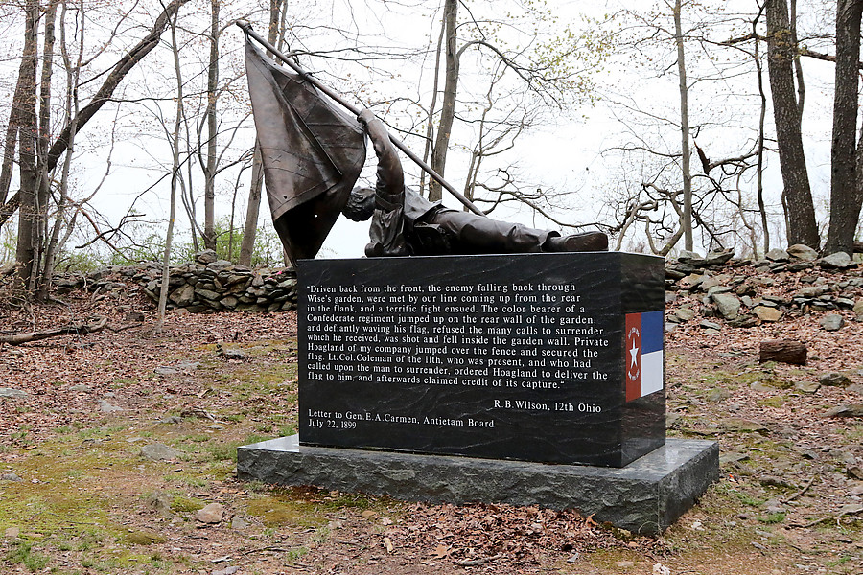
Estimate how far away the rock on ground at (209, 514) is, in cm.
464.8
